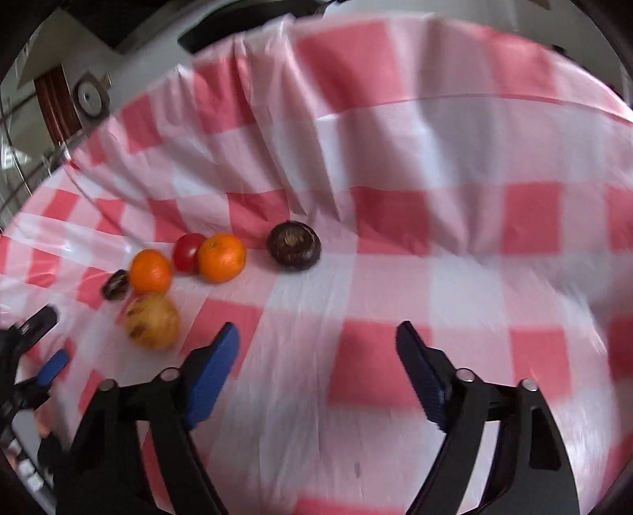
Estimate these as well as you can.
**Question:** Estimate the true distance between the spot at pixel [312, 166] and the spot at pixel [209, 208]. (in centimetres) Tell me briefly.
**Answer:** Roughly 11.0 cm in a straight line.

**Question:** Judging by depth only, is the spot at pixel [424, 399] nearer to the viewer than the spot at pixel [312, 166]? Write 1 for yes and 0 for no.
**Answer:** 1

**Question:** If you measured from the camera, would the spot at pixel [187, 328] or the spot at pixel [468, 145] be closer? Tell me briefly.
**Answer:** Pretty sure it's the spot at pixel [468, 145].

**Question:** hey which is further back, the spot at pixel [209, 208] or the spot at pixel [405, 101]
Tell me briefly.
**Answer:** Farther: the spot at pixel [209, 208]

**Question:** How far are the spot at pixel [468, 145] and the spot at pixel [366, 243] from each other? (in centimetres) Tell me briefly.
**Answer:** roughly 10.7 cm

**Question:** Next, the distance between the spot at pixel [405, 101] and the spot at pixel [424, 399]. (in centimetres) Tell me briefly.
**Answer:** Estimated: 14.9 cm.

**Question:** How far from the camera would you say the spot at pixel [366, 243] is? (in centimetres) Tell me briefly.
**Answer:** Roughly 18.9 cm from the viewpoint.

